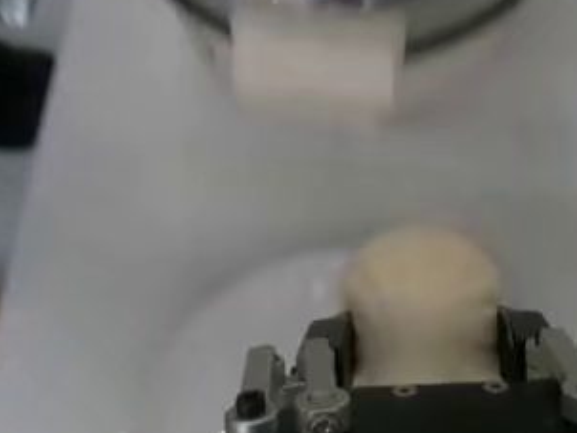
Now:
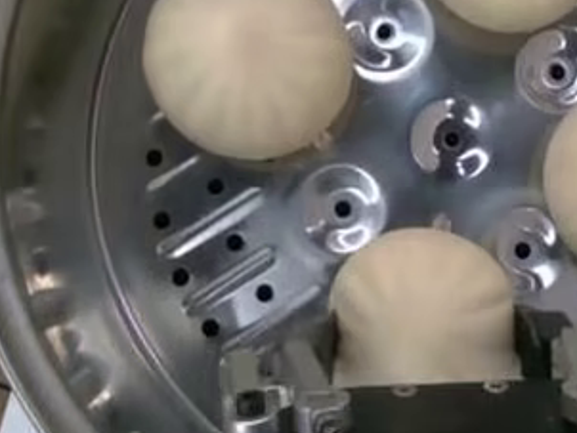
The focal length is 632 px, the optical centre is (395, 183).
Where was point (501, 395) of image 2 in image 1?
on the gripper
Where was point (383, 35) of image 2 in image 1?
out of view
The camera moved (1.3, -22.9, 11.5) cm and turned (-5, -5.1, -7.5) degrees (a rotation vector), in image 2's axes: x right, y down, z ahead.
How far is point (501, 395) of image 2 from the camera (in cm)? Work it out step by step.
Same point in image 1: it moves with the camera, so can't triangulate
Depth ≈ 15.8 cm
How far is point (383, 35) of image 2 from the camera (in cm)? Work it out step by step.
Same point in image 1: out of view, so can't triangulate
Depth ≈ 25.2 cm
